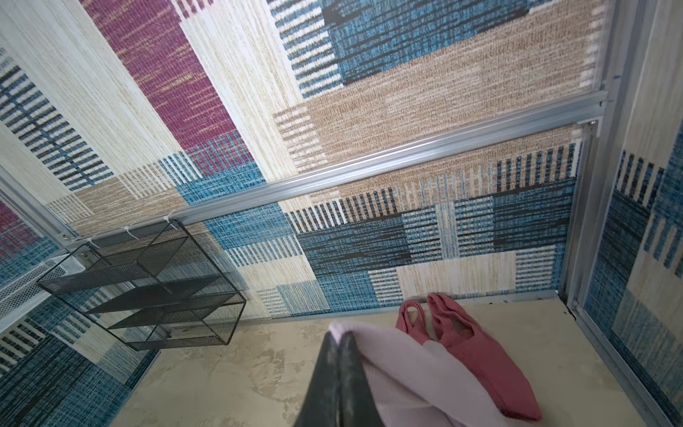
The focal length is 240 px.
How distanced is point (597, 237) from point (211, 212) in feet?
2.451

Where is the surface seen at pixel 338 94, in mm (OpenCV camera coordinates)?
(1, -177, 393)

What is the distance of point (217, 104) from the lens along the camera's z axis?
0.422 meters

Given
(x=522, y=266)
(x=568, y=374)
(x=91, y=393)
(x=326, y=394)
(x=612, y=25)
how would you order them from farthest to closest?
1. (x=91, y=393)
2. (x=522, y=266)
3. (x=568, y=374)
4. (x=612, y=25)
5. (x=326, y=394)

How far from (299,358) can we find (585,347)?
579 millimetres

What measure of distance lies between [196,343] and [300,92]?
63.7 cm

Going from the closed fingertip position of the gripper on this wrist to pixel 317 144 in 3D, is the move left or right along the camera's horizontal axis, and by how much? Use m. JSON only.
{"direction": "left", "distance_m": 0.036}

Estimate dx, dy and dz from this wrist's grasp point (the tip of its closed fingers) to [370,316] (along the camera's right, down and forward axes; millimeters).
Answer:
(86, 211, 539)

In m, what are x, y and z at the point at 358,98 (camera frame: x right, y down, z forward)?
(0.034, -0.171, 0.393)

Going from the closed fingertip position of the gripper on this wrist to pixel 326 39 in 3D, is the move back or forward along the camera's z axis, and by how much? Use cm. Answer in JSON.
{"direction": "forward", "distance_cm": 25.8}

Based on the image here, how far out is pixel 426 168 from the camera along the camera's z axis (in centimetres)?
45.0

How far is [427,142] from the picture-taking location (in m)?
0.394

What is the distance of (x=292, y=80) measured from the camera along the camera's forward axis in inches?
15.29

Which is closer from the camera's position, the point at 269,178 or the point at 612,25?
the point at 612,25

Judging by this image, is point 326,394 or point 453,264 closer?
point 326,394

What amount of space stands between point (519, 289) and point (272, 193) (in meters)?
0.595

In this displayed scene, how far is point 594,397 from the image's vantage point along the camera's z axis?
1.243 ft

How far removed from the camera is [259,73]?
1.274 ft

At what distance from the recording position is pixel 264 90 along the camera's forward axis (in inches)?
15.81

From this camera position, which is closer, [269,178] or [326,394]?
[326,394]

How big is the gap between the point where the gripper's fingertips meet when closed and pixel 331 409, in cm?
3.4

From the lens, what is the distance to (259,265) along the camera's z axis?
65.3 centimetres

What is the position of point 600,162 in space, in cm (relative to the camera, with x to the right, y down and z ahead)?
(40.7, -7.0, 37.1)

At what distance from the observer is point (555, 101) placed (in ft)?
1.150

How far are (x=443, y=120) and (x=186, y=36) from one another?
1.390 feet

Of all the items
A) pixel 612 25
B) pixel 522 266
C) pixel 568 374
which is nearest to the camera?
pixel 612 25

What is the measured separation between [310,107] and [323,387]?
405mm
